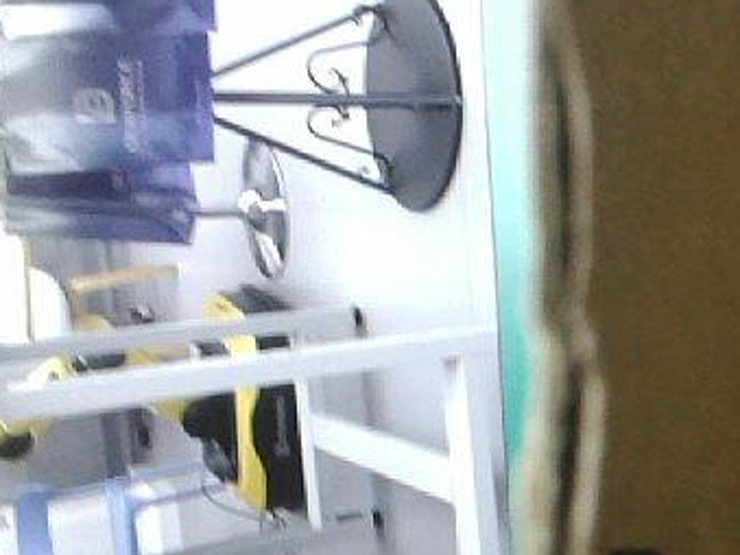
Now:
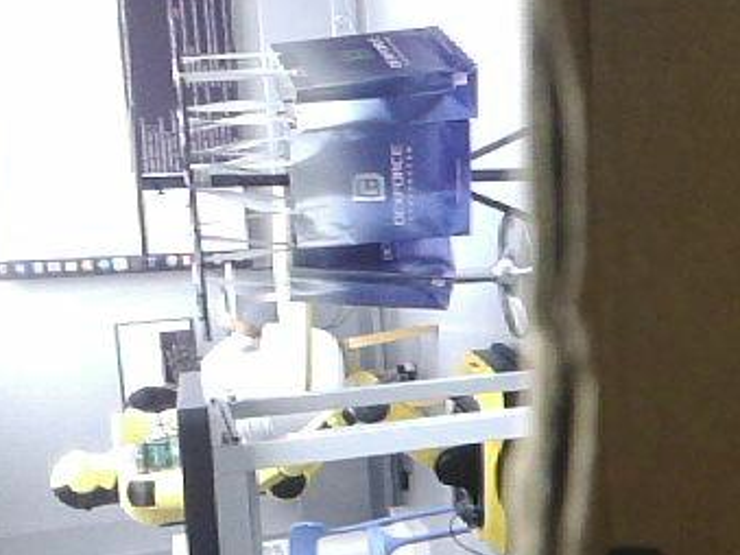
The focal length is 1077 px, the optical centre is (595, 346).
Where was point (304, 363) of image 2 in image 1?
[23, 307]
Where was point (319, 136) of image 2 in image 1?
[32, 45]
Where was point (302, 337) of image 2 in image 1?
[19, 277]
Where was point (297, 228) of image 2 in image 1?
[10, 150]
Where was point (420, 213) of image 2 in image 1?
[155, 136]
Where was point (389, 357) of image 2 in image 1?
[120, 299]
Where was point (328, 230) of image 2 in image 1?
[48, 154]
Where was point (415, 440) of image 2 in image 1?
[159, 390]
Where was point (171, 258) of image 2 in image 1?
out of view
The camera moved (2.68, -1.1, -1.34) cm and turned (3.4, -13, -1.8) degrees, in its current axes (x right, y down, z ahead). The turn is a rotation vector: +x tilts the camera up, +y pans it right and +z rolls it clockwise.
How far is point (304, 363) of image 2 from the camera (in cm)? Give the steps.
Match in image 1: (23, 307)
Lens distortion: small
With the camera's turn undone = (23, 307) rotated by (-3.4, 13, 1.8) degrees = (308, 359)
Disparity in x = 308 − 304 = 4 px, too small to triangulate
Estimated depth ≈ 368.2 cm
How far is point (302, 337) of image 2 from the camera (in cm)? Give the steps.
Match in image 1: (19, 277)
Lens distortion: small
With the camera's turn undone = (19, 277) rotated by (-3.4, 13, 1.8) degrees = (306, 332)
Disparity in y = 332 − 337 = -5 px, too small to triangulate
Estimated depth ≈ 369.6 cm
